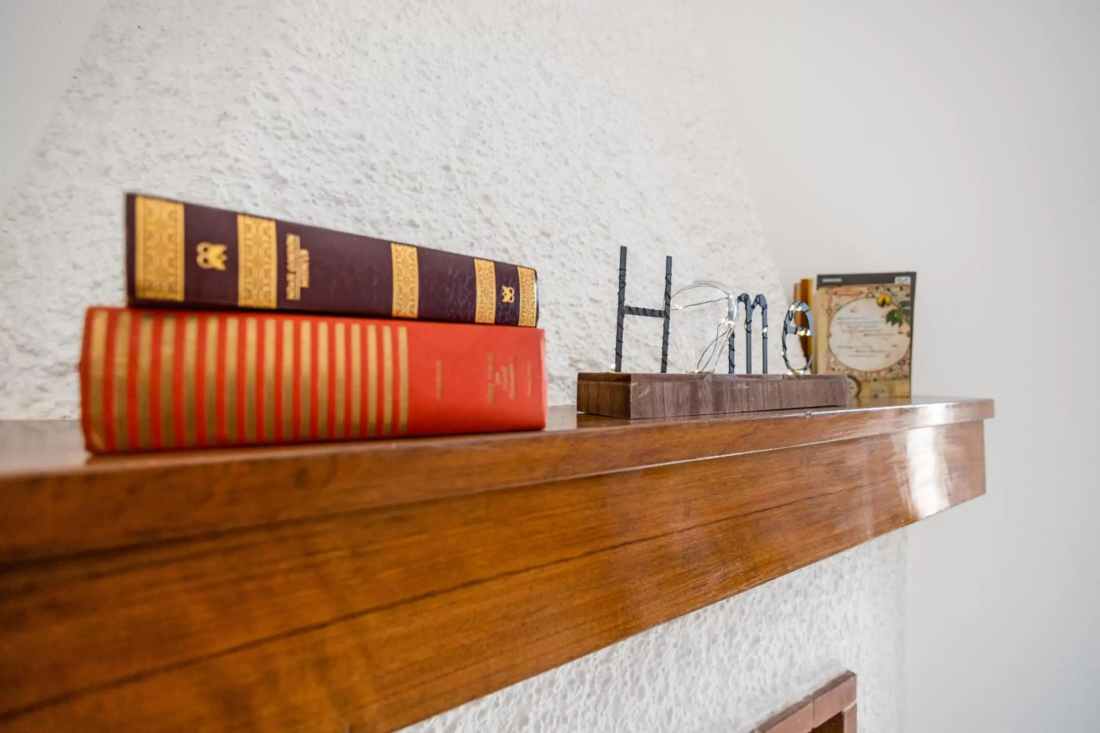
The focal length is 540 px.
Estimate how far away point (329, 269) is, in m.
0.329
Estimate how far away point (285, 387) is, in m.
0.314
